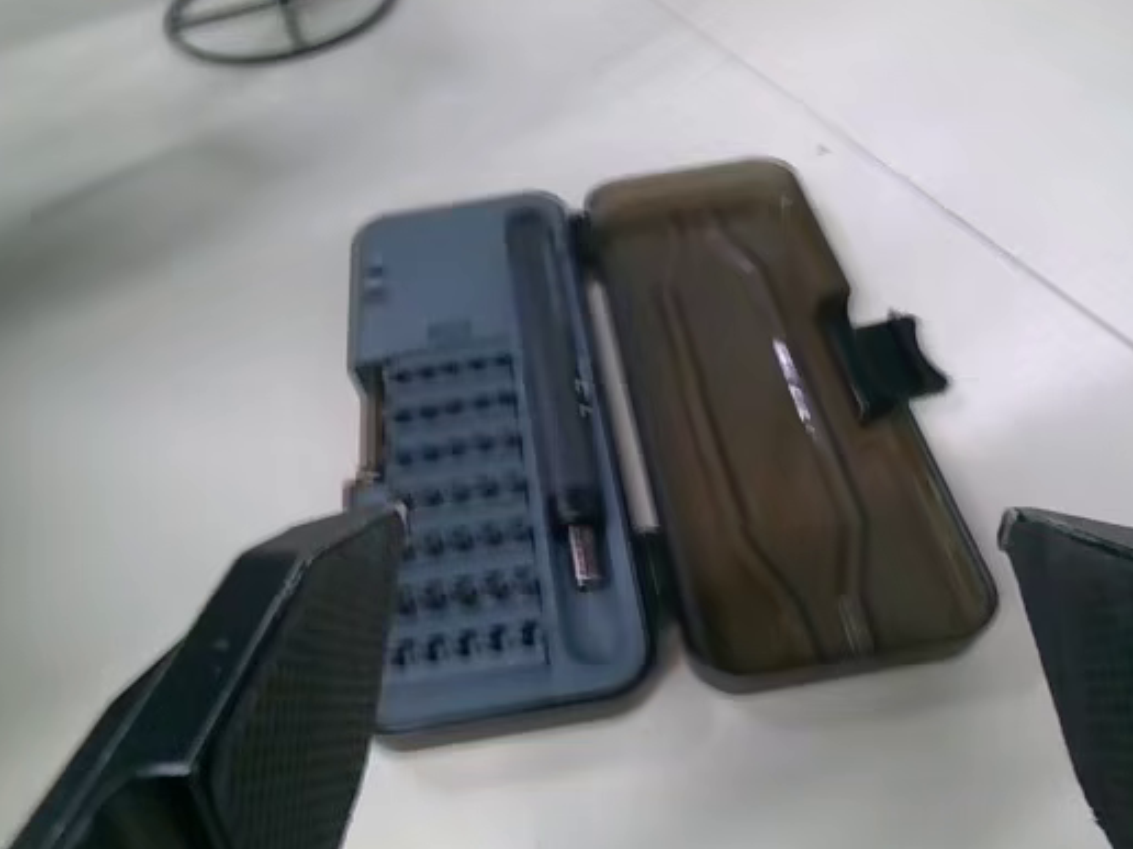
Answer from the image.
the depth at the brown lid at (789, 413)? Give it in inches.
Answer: The brown lid at (789, 413) appears at a camera distance of 10.9 inches.
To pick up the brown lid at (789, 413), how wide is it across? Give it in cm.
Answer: The brown lid at (789, 413) is approximately 10.0 centimetres in width.
